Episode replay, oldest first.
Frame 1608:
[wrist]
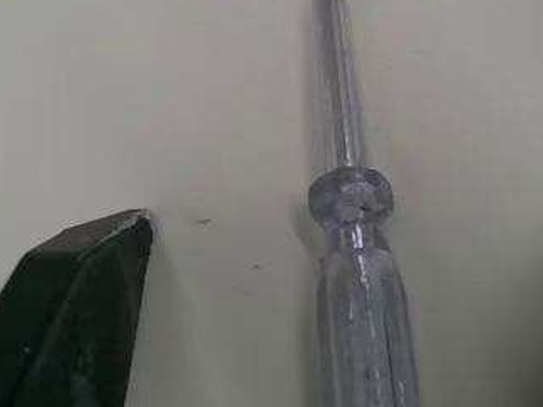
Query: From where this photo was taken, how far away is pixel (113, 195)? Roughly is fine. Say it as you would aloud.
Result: ten centimetres
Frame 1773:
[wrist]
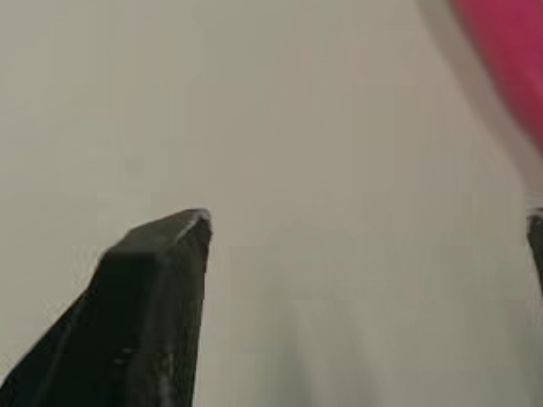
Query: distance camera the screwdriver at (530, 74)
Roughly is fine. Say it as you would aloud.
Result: sixteen centimetres
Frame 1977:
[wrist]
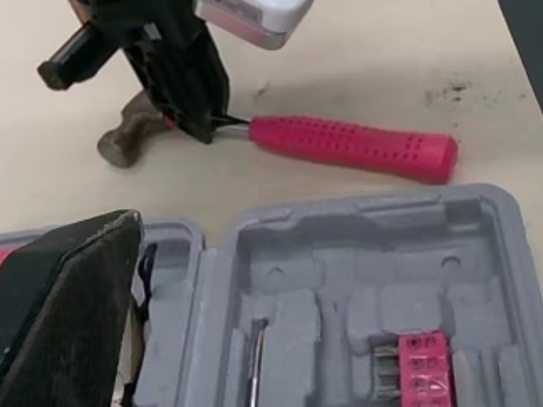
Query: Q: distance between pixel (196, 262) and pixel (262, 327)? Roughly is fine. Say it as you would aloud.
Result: four centimetres
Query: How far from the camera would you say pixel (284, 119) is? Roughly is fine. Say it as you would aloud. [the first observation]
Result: eleven centimetres
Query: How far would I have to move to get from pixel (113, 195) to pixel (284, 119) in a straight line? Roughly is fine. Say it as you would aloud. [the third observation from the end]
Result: three centimetres
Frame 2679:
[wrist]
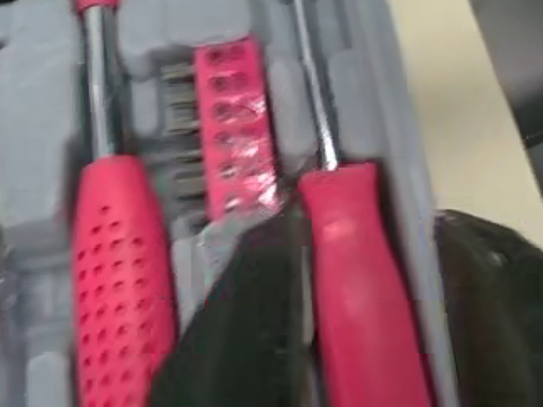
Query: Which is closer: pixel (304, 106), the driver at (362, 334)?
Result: the driver at (362, 334)
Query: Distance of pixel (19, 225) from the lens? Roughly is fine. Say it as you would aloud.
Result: fifteen centimetres
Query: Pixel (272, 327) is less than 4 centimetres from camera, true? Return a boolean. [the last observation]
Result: false
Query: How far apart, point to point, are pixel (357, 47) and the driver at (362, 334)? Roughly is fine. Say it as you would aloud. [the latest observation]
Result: seven centimetres
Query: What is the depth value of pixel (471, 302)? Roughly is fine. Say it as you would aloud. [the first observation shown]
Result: ten centimetres
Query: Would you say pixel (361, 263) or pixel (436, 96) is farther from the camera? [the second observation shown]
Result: pixel (436, 96)
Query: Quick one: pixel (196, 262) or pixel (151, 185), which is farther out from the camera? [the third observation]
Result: pixel (151, 185)
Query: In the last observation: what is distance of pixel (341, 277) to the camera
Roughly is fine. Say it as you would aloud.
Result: fourteen centimetres
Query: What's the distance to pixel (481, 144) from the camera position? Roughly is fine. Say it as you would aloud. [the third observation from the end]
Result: seventeen centimetres
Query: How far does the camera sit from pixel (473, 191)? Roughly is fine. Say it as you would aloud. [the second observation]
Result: sixteen centimetres
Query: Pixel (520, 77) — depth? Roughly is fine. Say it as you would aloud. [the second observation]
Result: seventeen centimetres
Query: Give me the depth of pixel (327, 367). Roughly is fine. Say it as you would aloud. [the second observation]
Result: fourteen centimetres
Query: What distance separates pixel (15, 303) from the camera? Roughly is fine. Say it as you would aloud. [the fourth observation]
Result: fifteen centimetres
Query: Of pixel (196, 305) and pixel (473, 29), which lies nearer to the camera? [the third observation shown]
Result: pixel (196, 305)
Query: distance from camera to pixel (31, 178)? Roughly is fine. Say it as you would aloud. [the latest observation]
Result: fifteen centimetres
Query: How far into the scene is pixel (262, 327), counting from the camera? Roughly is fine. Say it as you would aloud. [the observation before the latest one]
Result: twenty-five centimetres
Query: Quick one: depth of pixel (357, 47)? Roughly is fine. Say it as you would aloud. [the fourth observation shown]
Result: sixteen centimetres
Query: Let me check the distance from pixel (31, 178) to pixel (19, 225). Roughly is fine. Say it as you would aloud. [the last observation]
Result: one centimetre
